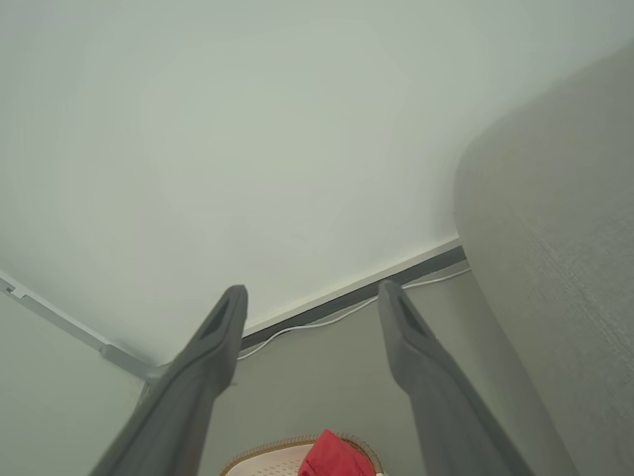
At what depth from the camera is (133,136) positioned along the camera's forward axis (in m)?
0.576

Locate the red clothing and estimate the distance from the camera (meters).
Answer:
(335, 455), 0.361 meters

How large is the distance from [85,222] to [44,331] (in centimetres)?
34.2

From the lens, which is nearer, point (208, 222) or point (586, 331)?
point (586, 331)

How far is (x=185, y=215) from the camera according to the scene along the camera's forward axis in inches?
26.47

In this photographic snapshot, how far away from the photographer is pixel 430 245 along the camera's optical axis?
0.738 metres

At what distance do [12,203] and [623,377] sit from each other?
0.943m

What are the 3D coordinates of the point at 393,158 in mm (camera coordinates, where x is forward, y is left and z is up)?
(614, -140, 146)

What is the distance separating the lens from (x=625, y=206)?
0.761 feet

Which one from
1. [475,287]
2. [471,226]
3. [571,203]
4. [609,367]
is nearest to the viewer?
[609,367]

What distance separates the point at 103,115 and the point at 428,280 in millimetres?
726

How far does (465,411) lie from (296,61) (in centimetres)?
55.1

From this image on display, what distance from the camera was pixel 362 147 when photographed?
600 mm

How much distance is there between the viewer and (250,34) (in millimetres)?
494

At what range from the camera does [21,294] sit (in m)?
0.753

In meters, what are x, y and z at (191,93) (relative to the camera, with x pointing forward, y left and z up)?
(0.540, 0.205, 0.235)

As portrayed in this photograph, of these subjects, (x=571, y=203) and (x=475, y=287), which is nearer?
(x=571, y=203)

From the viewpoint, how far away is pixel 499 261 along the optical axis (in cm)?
33.6
